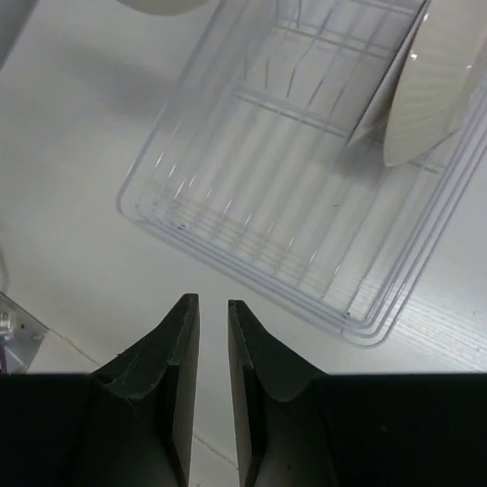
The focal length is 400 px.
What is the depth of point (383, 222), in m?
0.453
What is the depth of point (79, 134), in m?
0.604
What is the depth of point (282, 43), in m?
0.527
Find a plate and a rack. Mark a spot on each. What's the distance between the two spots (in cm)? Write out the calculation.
Plate: at (455, 50), depth ≈ 28.1 cm
Rack: at (247, 177), depth ≈ 51.2 cm
Offset in the image plane ≈ 14.1 cm
Depth offset = 51.2 - 28.1 = 23.1 cm
Straight-line distance = √(offset in the image plane² + depth offset²) = √(14.1² + 23.1²) = 27.1 cm
